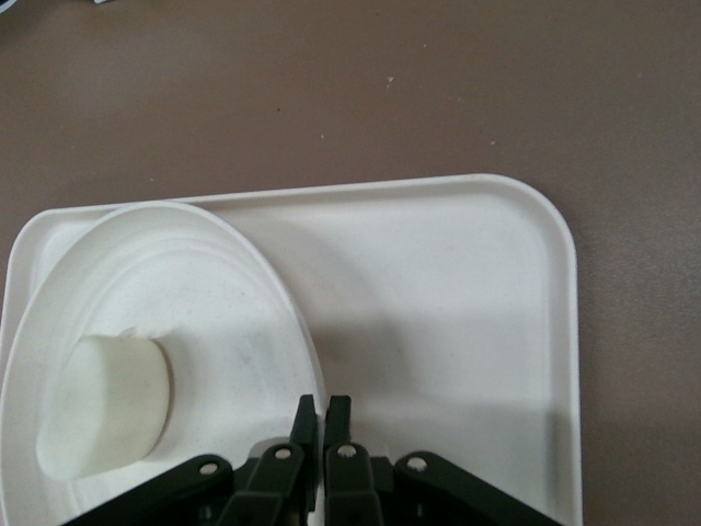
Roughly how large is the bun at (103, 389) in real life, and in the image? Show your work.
True size ≈ 5.8 cm
Edge pixels: (103, 335), (103, 472)
Apparent size = 472 − 335 = 137 px
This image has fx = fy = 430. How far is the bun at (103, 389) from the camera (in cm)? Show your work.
Depth = focal length × true size / apparent size = 430 × 5.8 / 137 = 18.2 cm
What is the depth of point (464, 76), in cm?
17.9
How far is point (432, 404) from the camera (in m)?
0.164
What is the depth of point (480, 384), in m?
0.158
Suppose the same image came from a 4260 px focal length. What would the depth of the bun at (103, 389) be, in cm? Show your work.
Depth = focal length × true size / apparent size = 4260 × 5.8 / 137 = 180.4 cm
